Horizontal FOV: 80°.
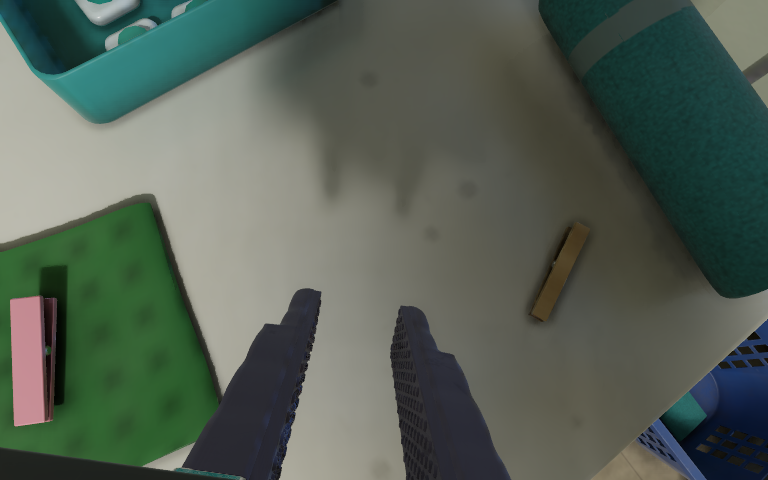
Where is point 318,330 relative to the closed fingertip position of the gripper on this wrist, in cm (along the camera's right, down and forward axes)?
(-3.1, 2.3, 9.9)

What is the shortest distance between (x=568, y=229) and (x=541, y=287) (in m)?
0.05

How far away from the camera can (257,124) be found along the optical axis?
33.5cm

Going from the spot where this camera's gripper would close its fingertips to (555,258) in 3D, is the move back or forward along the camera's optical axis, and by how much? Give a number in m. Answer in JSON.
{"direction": "forward", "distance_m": 0.119}

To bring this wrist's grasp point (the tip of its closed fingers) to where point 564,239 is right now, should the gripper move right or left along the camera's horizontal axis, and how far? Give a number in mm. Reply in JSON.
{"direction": "right", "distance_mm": 141}

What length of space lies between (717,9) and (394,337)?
3.334ft

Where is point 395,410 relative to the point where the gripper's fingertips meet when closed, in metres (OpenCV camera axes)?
(0.020, 0.073, 0.091)

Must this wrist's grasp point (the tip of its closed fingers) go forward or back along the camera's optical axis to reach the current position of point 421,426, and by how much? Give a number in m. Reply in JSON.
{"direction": "back", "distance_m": 0.083}

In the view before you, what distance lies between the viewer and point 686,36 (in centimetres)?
28.3

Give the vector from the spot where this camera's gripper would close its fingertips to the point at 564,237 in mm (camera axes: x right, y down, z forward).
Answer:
(141, -39, 124)

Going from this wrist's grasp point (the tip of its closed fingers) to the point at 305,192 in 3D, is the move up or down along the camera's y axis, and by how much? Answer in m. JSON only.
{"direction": "up", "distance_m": 0.071}

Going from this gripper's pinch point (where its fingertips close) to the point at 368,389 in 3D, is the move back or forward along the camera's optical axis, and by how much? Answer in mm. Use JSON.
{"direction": "forward", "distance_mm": 92}

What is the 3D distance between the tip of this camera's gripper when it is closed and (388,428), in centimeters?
12.2

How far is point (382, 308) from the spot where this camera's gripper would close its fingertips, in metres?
0.11

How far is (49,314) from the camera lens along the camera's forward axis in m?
0.27

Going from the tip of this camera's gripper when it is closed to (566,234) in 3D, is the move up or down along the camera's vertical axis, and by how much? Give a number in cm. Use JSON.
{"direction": "up", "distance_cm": 4.1}

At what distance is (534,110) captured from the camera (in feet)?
1.17

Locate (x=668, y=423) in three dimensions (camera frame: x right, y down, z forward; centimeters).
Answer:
(70.2, 45.3, 113.2)

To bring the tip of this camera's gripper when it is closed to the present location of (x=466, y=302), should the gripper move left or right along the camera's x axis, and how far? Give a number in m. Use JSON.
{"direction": "right", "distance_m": 0.069}
